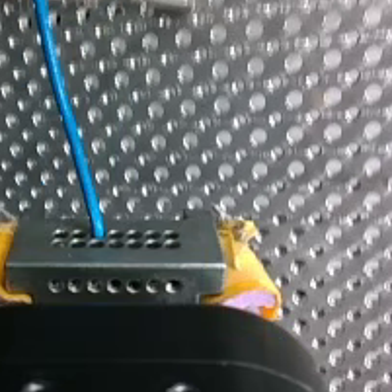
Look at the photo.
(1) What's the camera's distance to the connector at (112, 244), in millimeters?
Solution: 114 mm
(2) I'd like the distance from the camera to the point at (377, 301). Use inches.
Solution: 14.2 in
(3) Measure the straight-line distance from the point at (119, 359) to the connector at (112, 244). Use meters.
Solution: 0.040 m
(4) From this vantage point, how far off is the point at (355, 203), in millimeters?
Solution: 348 mm
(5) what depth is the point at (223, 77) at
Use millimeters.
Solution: 344 mm
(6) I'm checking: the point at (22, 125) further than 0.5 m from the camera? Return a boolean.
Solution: false
